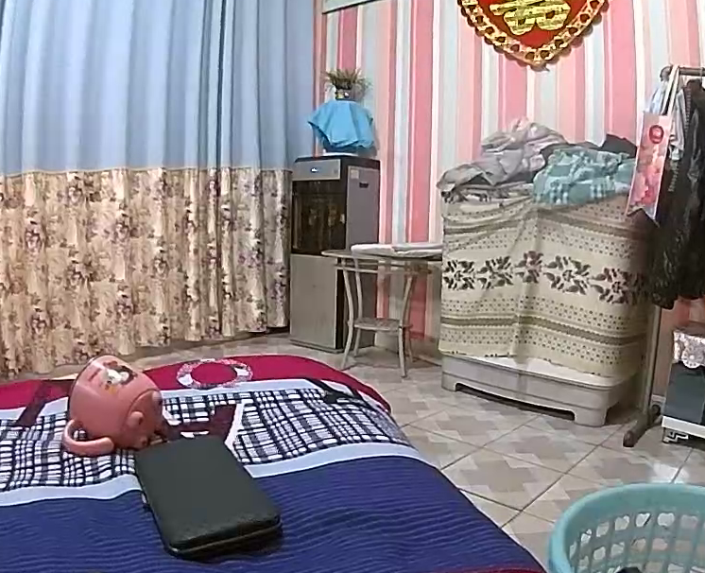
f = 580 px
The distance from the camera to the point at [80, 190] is 100.0 in.
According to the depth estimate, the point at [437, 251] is 105.0 in from the camera.
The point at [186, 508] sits 14.6 in from the camera.
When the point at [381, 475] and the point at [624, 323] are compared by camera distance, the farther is the point at [624, 323].
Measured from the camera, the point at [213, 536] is 13.5 in away.
